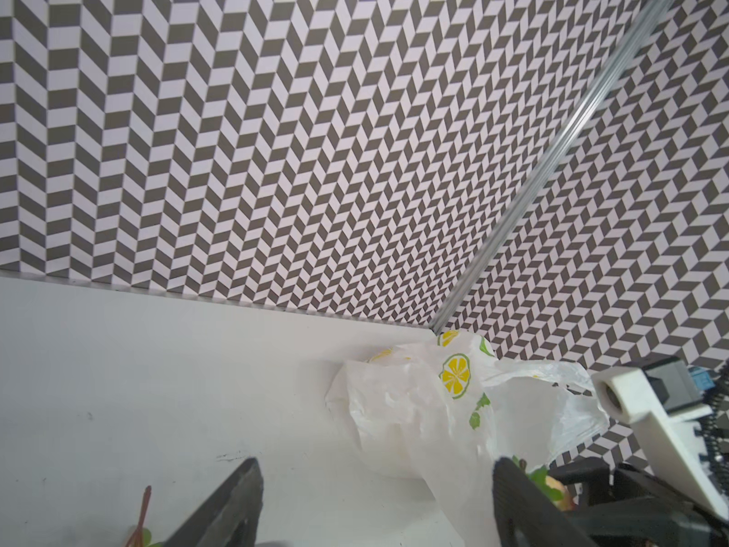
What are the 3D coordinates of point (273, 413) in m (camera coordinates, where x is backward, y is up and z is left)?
(-0.435, -0.193, 0.133)

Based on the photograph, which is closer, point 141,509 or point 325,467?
point 141,509

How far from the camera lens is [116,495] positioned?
0.284m

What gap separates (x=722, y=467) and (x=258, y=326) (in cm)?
57.4

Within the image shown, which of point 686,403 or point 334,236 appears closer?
point 686,403

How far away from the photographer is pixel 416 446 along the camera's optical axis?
36.9 cm

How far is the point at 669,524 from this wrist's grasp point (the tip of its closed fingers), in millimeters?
193

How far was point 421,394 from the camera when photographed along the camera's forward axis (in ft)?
1.256

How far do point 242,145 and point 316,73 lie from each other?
14.7cm

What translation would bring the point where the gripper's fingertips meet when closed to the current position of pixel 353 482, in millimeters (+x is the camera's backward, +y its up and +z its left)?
(-319, -216, 15)

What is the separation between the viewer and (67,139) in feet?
1.265

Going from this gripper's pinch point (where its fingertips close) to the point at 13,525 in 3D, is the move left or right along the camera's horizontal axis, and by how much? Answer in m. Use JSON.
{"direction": "left", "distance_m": 0.290}

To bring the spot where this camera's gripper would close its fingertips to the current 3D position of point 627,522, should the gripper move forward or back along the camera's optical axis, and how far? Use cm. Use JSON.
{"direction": "forward", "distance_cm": 7.5}

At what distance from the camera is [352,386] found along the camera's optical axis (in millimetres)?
422

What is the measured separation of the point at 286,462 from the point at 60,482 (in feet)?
0.722

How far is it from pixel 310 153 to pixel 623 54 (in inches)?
27.38

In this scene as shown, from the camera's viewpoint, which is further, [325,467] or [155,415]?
[325,467]

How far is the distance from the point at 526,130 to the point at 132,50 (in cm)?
71.0

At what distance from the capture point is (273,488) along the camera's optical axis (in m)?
0.353

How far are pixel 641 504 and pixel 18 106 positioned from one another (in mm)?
647

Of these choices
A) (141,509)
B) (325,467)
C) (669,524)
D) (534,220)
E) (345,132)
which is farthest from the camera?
(534,220)

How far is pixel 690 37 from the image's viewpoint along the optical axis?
59.8 centimetres

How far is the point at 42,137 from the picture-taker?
1.230ft

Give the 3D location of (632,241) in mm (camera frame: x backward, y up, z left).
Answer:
(-609, 59, -533)

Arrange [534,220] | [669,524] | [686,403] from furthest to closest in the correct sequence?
[534,220] → [686,403] → [669,524]

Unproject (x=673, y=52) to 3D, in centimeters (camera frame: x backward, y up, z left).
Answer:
(-61.5, 40.2, -59.6)

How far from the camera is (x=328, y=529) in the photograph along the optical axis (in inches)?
13.60
